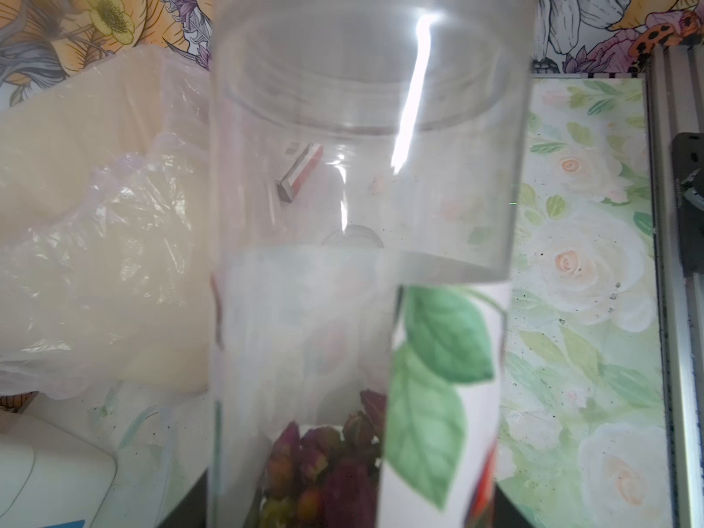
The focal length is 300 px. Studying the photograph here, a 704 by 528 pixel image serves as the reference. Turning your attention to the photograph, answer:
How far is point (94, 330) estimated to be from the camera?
0.171 metres

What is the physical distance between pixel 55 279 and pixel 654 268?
518 millimetres

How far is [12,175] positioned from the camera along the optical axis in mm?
266

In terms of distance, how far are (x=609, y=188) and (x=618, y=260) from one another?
10.4 cm

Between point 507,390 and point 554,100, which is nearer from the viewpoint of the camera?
point 507,390

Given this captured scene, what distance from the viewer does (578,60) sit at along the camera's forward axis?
1.808 ft

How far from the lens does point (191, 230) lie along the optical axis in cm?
16.2

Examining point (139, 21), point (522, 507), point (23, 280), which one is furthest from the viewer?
point (139, 21)

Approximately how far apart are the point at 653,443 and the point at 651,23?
600 millimetres

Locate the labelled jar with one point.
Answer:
(359, 274)

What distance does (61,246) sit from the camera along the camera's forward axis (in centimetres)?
14.4

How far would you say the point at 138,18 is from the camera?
464 mm

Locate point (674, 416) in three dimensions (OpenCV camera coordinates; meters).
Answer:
(0.283, 0.125, 0.269)

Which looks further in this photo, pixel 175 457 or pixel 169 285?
pixel 175 457

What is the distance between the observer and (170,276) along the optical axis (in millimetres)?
162

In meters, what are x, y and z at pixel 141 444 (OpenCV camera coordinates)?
(-0.250, 0.201, 0.354)

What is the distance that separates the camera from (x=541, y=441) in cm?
27.7
